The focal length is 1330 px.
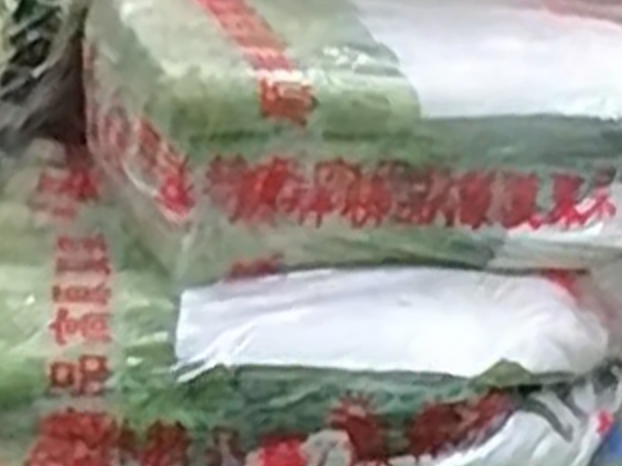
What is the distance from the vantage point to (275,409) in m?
0.854

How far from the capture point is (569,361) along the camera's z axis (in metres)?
0.914

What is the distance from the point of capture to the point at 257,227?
2.861ft

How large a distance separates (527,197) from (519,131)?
0.048 meters

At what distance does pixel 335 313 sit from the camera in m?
0.876

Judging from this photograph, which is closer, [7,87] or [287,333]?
[287,333]

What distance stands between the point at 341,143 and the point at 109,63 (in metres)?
0.197

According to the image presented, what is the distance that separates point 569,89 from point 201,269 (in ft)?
0.951

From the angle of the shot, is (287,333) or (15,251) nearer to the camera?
(287,333)

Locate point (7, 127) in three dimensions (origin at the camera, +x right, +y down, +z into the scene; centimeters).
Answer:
(-22.3, -7.8, 100.7)

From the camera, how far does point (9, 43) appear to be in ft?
3.185

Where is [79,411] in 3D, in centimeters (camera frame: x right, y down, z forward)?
(-14.9, 11.5, 86.9)

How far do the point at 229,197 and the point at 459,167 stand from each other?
6.17 inches

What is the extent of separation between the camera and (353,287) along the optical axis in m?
0.896

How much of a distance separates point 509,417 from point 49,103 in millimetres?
420

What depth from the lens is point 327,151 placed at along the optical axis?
2.821ft

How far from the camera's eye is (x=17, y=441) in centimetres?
87.5

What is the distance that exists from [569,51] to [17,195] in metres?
0.432

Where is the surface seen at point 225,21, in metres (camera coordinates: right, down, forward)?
(-0.059, -0.146, 0.929)

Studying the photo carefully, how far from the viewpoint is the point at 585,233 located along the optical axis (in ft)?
3.093

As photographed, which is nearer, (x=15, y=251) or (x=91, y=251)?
(x=91, y=251)
